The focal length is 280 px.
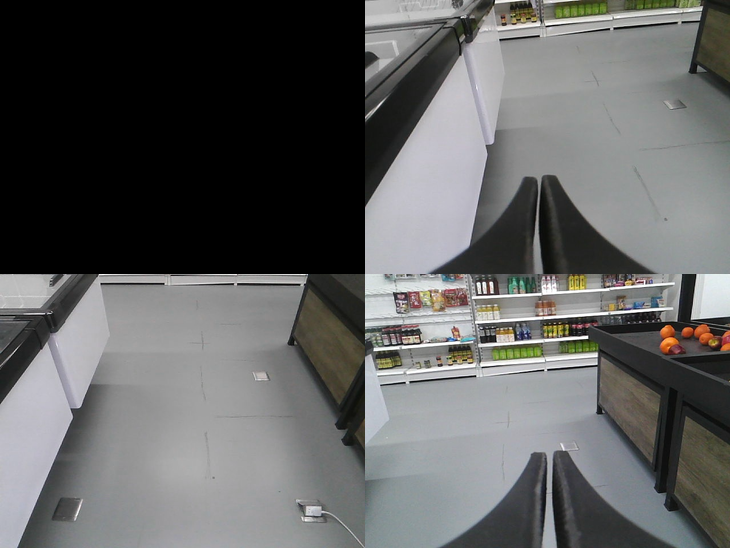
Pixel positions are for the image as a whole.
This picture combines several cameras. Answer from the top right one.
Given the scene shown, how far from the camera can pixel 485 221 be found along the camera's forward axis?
1258 mm

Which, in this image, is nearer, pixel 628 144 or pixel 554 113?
pixel 628 144

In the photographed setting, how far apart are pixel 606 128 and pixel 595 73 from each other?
911mm

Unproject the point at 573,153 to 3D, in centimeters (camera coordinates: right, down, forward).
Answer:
(18.3, 16.3, 160.5)

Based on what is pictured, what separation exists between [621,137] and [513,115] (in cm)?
77.7

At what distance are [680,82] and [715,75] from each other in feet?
0.853

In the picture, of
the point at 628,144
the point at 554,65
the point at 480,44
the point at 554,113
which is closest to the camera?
the point at 480,44

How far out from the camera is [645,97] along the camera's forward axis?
6.926 feet

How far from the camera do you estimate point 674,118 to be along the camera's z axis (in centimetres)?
182.0

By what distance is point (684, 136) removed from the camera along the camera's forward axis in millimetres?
1652

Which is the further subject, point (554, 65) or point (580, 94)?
point (554, 65)

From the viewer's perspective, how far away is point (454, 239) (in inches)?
26.06

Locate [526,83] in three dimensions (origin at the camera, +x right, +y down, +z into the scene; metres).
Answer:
(-0.126, -0.372, 2.515)

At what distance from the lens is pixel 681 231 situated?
1126 millimetres

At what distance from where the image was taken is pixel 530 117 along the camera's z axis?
1.993 meters

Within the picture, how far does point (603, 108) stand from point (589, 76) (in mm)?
614

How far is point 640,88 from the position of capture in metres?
2.233
